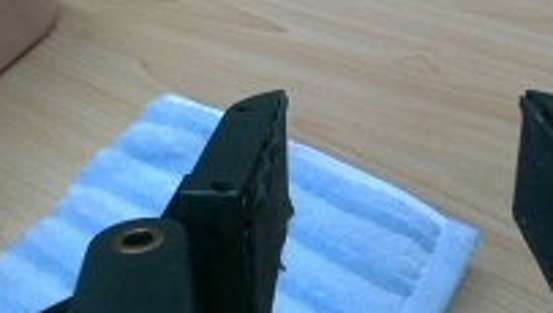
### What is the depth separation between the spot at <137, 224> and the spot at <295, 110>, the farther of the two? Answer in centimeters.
20.1

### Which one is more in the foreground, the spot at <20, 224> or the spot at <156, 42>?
spot at <20, 224>

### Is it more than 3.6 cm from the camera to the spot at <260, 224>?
yes

